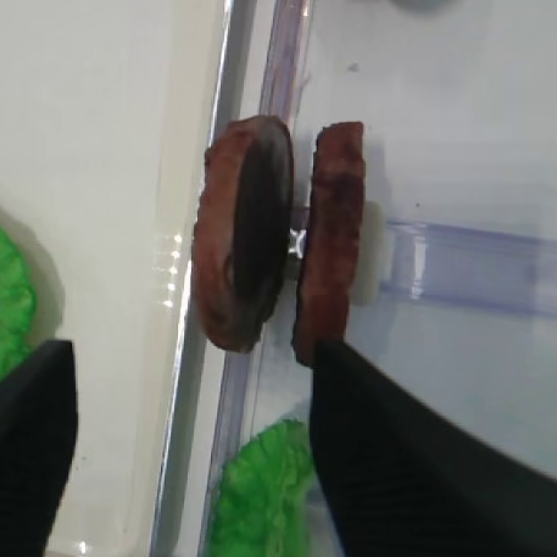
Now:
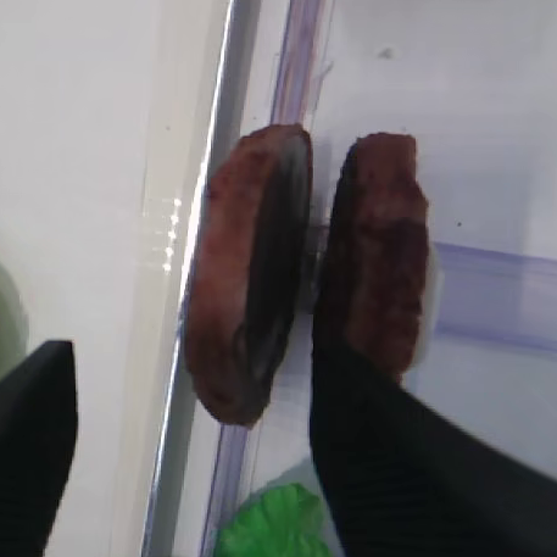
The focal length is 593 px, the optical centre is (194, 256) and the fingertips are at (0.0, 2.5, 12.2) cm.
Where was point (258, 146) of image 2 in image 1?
[242, 127]
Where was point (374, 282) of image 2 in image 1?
[325, 219]
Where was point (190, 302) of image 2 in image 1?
[194, 244]
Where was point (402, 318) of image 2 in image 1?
[345, 244]
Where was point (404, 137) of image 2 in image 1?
[354, 122]
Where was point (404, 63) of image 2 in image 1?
[366, 76]
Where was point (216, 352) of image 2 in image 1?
[211, 277]
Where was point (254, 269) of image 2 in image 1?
[239, 216]
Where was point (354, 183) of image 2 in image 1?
[316, 157]
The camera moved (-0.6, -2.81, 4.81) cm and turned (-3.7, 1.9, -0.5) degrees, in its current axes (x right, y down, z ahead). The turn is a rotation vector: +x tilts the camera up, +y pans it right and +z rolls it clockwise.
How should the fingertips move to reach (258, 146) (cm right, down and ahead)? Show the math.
Match in image 1: (242, 127)
Lens distortion: small
Corrected for the turn = (242, 127) rotated by (3.7, -1.9, 0.5) degrees = (224, 87)
Shift in y = 87 - 146 = -59 px
Pixels from centre = 87 - 256 = -169 px
Depth = (focal length * move down - pixels from centre * move ahead) / shift = (593 * (-2.81) - (-169) * 4.81) / (-59) = (-1666.33 - (-812.89)) / (-59) = -853.44 / (-59) = 14.5 cm
Right of the camera = (x - centre x) * depth / focal length = (258 - 194) * 14.5 / 593 = 1.6 cm
Down from the camera = (y - centre y) * depth / focal length = (146 - 256) * 14.5 / 593 = -2.7 cm
Offset = (right, down, depth) - fingertips = (1.6, -2.7, 14.5) - (0.0, 2.5, 12.2) = (1.6, -5.2, 2.3) cm
If I closed now, would that point be between the fingertips? no
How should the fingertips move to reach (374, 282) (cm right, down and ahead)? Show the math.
Match in image 1: (325, 219)
Lens distortion: small
Corrected for the turn = (325, 219) rotated by (3.7, -1.9, 0.5) degrees = (306, 182)
Shift in y = 182 - 282 = -100 px
Pixels from centre = 182 - 256 = -74 px
Depth = (focal length * move down - pixels from centre * move ahead) / shift = (593 * (-2.81) - (-74) * 4.81) / (-100) = (-1666.33 - (-355.94)) / (-100) = -1310.39 / (-100) = 13.1 cm
Right of the camera = (x - centre x) * depth / focal length = (374 - 194) * 13.1 / 593 = 4.0 cm
Down from the camera = (y - centre y) * depth / focal length = (282 - 256) * 13.1 / 593 = 0.6 cm
Offset = (right, down, depth) - fingertips = (4.0, 0.6, 13.1) - (0.0, 2.5, 12.2) = (4.0, -1.9, 0.9) cm
If I closed now, would that point be between the fingertips? maybe
